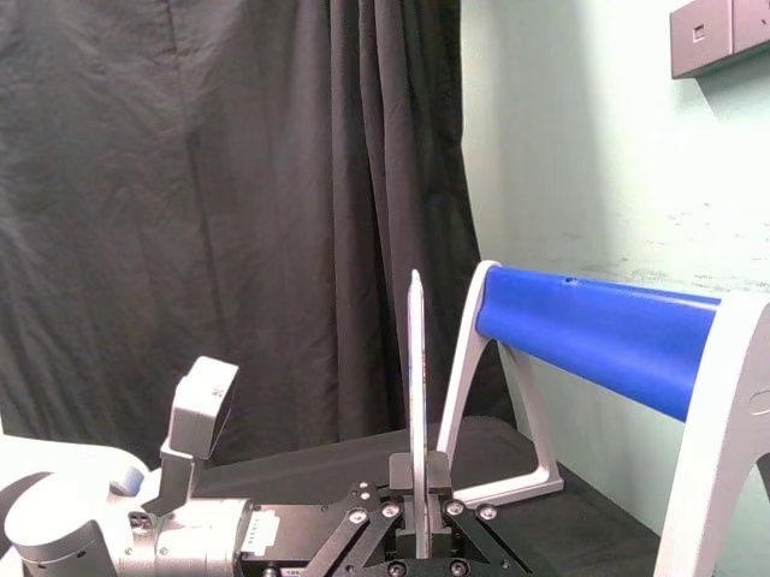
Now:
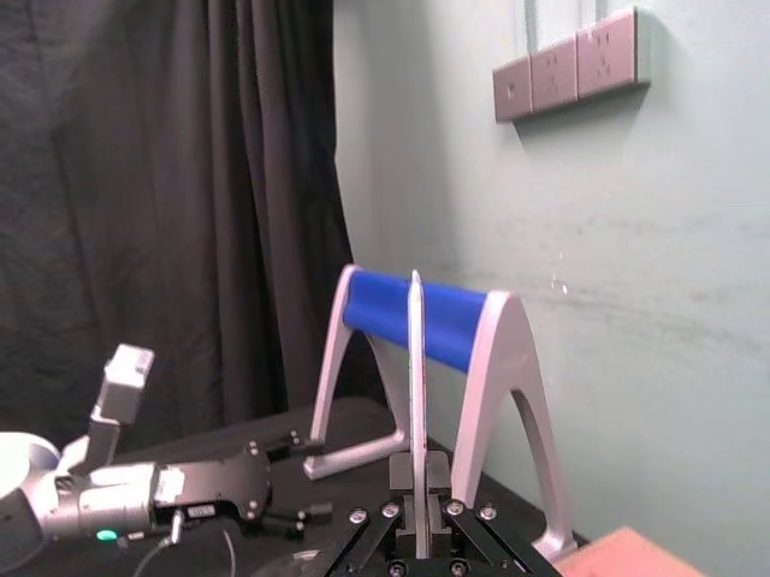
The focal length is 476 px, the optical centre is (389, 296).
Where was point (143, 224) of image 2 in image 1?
[266, 223]
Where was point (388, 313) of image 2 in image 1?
[538, 320]
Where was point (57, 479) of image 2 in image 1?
[131, 515]
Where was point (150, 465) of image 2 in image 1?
[242, 503]
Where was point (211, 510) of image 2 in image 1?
[306, 571]
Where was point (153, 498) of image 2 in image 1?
[240, 548]
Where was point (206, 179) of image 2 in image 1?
[326, 175]
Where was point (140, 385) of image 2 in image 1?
[215, 410]
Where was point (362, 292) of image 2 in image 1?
[502, 293]
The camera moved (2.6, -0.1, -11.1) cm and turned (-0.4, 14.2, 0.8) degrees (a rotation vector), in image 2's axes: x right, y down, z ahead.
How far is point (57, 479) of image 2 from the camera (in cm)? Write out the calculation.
Match in image 1: (131, 515)
Lens distortion: small
With the camera's turn undone = (131, 515) rotated by (0.4, -14.2, -0.8) degrees = (-44, 558)
Disparity in x = -44 - 57 = -101 px
Pixels from centre = -44 - 389 = -433 px
Depth = (focal length * move right - pixels from centre * move ahead) / disparity = (476 * 2.6 - (-433) * (-11.1)) / (-101) = (1237.6 - 4806.3) / (-101) = -3568.7 / (-101) = 35.3 cm
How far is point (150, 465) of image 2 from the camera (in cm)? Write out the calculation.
Match in image 1: (242, 503)
Lens distortion: small
With the camera's turn undone = (242, 503) rotated by (0.4, -14.2, -0.8) degrees = (103, 526)
Disparity in y = 526 - 465 = 61 px
Pixels from centre = 526 - 296 = 230 px
Depth = (focal length * move down - pixels from centre * move ahead) / disparity = (476 * (-0.1) - 230 * (-11.1)) / 61 = (-47.6 - (-2553)) / 61 = 2505.4 / 61 = 41.1 cm
